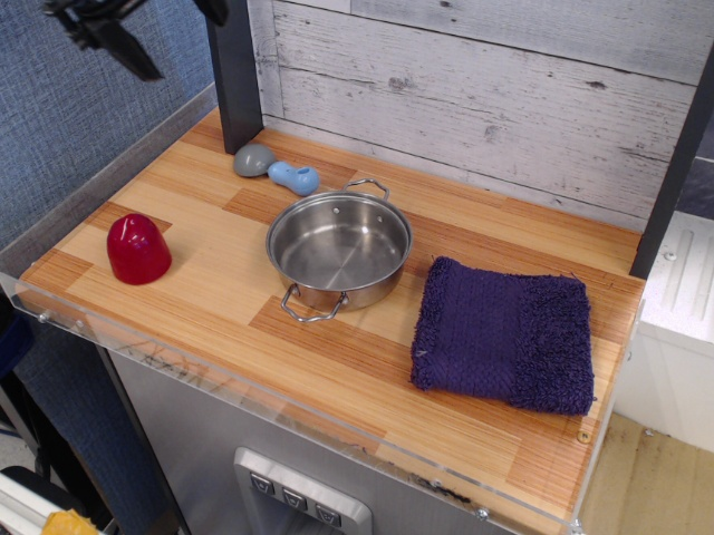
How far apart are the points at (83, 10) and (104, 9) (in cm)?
1.2
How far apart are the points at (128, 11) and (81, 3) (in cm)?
2.4
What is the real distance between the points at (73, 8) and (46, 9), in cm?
1.6
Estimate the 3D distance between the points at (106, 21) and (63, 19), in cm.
2.1
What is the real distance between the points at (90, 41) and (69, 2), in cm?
2.5
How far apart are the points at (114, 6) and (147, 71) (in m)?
0.040
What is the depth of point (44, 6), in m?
0.343
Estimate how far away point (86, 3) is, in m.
0.353
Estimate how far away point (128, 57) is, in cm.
37.3
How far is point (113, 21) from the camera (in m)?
0.354
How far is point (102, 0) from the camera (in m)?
0.363
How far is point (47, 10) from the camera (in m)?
0.341
